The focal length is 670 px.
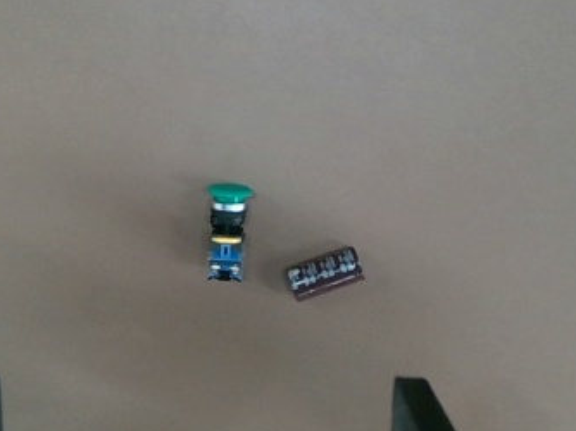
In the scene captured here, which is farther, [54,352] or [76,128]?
[54,352]

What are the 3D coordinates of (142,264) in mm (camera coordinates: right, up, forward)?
(-129, -43, 592)

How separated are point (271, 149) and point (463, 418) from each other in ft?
0.983

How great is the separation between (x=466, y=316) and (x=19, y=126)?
0.426 meters

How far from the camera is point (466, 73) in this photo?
56.6 cm

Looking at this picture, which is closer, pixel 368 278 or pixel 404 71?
pixel 404 71

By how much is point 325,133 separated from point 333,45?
0.246 ft

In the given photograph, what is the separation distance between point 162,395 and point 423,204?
0.290 meters

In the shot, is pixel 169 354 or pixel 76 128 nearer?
pixel 76 128

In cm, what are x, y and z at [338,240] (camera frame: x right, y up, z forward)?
(4.4, -2.1, 59.3)

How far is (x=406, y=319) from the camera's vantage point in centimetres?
61.0

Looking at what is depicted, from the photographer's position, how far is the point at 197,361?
0.612 m

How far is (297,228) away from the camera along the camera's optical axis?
0.589 m

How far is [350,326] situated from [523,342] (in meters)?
0.154

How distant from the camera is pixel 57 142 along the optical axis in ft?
1.858

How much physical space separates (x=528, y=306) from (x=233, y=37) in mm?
350

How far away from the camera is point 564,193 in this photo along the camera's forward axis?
23.26 inches

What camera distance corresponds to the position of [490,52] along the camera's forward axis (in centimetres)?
56.3

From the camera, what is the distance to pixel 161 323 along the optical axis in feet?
1.980

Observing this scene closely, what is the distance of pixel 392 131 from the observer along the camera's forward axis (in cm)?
57.4

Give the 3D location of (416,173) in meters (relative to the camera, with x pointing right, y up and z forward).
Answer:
(0.110, 0.037, 0.582)
